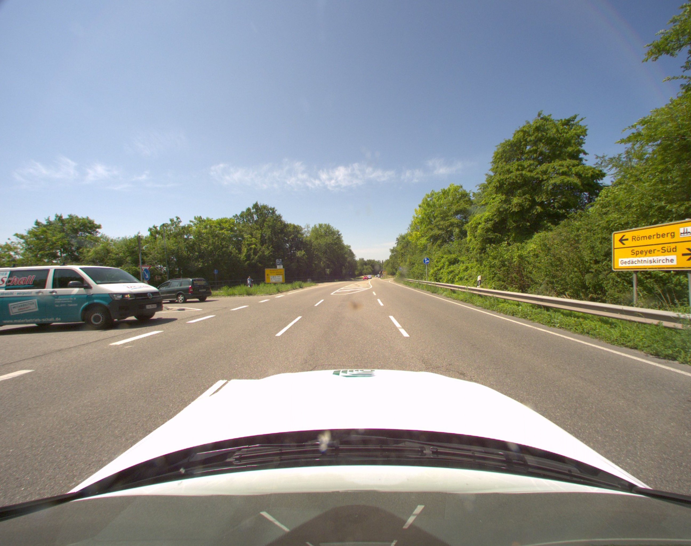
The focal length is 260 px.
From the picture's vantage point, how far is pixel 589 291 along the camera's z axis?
9.47m

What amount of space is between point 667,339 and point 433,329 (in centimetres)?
401

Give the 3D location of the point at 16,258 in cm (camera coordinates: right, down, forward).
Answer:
(-3527, -132, 2734)

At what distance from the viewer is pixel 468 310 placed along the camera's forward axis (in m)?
10.1

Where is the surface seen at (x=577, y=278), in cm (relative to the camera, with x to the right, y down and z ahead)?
(776, 26, 885)

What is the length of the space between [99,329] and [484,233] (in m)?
18.8

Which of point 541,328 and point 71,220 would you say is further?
point 71,220

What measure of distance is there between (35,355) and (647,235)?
13253mm

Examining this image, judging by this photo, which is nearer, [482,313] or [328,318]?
[328,318]

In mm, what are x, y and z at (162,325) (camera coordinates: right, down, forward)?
(-5672, 1621, 7815)

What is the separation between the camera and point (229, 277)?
3752 cm

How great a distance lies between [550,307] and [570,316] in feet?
2.88

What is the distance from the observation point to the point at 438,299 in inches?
559

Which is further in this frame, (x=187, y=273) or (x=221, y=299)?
(x=187, y=273)

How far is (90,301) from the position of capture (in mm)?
7412

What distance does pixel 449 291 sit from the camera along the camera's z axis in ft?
51.8

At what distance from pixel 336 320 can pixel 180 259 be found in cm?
3146

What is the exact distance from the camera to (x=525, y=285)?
41.2 feet

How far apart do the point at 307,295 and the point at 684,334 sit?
16.2m

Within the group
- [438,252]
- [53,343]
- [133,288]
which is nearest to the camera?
[53,343]

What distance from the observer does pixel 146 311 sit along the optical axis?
26.4 ft

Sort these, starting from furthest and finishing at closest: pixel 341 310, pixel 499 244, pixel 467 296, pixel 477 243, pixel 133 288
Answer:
pixel 477 243 → pixel 499 244 → pixel 467 296 → pixel 341 310 → pixel 133 288

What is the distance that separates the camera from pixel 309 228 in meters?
64.6
